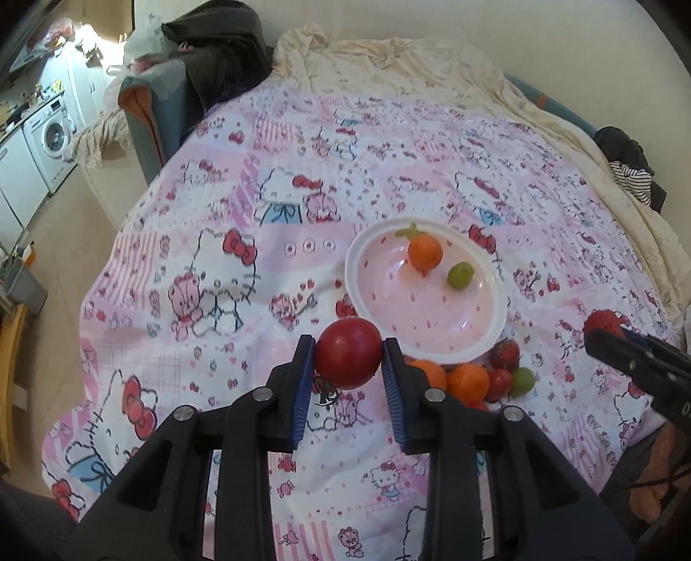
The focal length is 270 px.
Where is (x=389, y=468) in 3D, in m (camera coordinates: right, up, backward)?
(0.034, -0.155, -0.173)

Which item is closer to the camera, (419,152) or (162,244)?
(162,244)

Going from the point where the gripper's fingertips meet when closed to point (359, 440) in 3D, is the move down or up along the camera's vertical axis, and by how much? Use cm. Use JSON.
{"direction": "down", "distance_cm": 10.3}

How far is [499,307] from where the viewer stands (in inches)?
11.04

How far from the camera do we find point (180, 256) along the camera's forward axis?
25.7cm

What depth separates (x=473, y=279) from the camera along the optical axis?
319 mm

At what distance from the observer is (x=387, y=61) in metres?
1.00

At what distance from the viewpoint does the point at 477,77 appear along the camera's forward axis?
976mm

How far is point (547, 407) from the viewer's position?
208 mm

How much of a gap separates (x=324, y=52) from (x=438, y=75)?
57.4cm

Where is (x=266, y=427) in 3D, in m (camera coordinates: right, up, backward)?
(-0.024, -0.045, -0.067)

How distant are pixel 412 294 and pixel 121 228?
15.37 inches

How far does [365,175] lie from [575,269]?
0.40 m

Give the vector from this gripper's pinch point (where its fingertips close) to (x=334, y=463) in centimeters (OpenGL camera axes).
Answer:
(-1.0, -11.6, -4.7)

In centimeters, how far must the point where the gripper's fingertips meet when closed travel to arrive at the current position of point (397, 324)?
15.3

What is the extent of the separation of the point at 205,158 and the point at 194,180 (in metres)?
0.05

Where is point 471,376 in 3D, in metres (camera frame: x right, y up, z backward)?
(0.113, -0.091, -0.212)

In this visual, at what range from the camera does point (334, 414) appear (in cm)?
20.3

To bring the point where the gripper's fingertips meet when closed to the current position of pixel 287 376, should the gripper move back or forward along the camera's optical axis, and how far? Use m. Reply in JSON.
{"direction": "back", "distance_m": 0.043}

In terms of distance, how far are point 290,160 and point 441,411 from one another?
16.69 inches

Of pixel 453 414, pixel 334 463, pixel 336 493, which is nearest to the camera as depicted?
pixel 453 414

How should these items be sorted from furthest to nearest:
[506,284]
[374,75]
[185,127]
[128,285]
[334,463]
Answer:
[374,75]
[185,127]
[506,284]
[128,285]
[334,463]

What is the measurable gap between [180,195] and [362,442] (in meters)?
0.35

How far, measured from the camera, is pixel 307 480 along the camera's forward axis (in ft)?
0.55

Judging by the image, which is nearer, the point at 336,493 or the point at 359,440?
the point at 336,493

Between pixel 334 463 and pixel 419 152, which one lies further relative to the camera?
pixel 419 152

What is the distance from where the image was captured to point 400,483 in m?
0.16
